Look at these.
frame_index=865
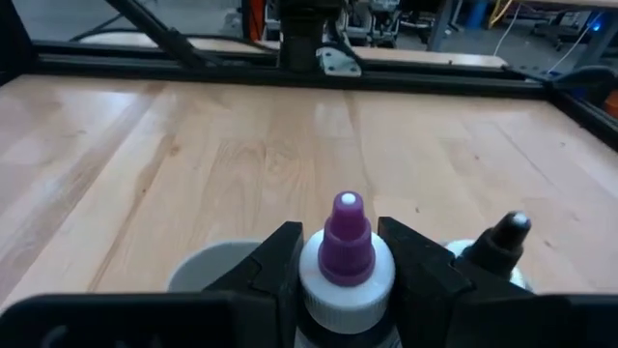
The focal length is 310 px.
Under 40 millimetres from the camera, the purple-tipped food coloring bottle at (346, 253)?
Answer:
Nope.
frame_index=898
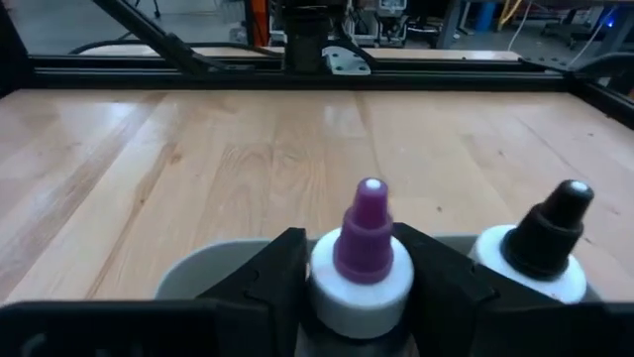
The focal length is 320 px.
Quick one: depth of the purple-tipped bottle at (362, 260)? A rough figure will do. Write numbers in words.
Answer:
Seventy-eight millimetres.
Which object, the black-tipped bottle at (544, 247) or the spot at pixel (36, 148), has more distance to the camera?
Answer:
The spot at pixel (36, 148).
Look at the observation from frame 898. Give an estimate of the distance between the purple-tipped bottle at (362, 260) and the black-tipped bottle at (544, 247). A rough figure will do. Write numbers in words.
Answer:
Forty-two millimetres.
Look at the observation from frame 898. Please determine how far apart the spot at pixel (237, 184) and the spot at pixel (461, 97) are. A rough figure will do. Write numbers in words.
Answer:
Three hundred six millimetres.
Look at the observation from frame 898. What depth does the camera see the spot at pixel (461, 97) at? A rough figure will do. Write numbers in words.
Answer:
Four hundred six millimetres.
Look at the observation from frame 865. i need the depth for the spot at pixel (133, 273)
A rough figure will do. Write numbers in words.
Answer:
Two hundred millimetres.
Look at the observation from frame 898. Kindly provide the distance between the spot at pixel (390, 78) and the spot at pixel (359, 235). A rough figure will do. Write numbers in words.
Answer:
Three hundred seventy-two millimetres.
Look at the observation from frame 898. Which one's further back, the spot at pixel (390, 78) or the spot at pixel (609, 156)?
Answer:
The spot at pixel (390, 78).
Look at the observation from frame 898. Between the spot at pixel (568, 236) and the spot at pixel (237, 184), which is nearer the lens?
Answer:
The spot at pixel (568, 236).
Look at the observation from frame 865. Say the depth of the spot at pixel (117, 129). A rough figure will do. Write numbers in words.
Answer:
Three hundred twenty-two millimetres.
